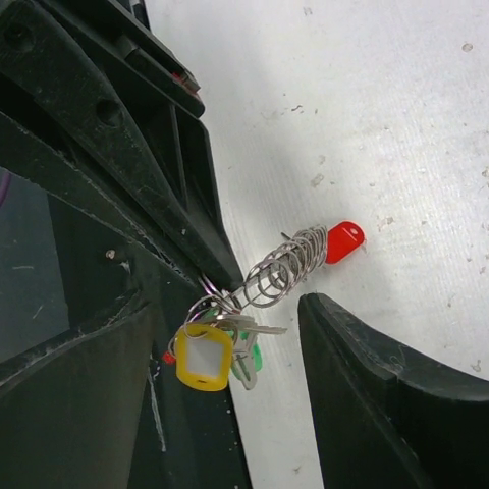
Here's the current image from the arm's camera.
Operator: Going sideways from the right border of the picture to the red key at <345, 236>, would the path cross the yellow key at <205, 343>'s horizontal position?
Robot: No
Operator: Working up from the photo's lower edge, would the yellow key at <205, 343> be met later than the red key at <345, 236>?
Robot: No
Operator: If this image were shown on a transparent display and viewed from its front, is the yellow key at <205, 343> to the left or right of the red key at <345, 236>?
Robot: Left
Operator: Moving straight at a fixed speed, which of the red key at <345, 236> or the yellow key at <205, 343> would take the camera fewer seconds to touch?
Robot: The yellow key
